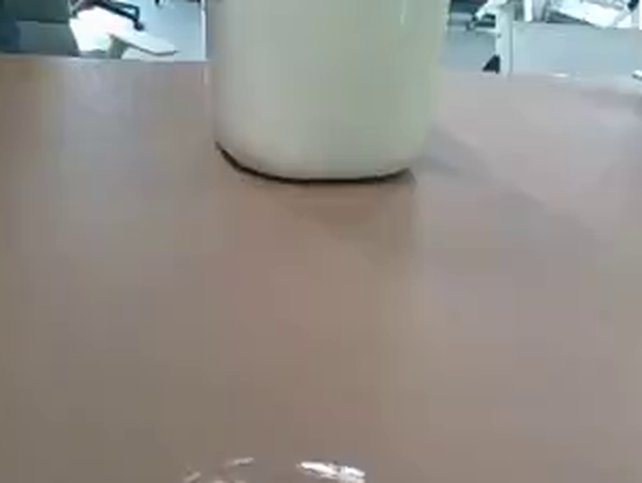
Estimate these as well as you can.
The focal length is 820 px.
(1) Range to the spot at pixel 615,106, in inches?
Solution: Somewhere near 28.2 in.
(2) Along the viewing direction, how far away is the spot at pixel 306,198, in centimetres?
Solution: That's 44.0 cm.
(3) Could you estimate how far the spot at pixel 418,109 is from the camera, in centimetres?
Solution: I'd estimate 46.3 cm.
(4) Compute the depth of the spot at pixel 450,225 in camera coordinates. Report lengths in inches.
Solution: 16.5 in or so.
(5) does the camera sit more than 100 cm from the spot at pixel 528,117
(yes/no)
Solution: no
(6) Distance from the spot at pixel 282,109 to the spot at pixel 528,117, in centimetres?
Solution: Roughly 27.8 cm in a straight line.
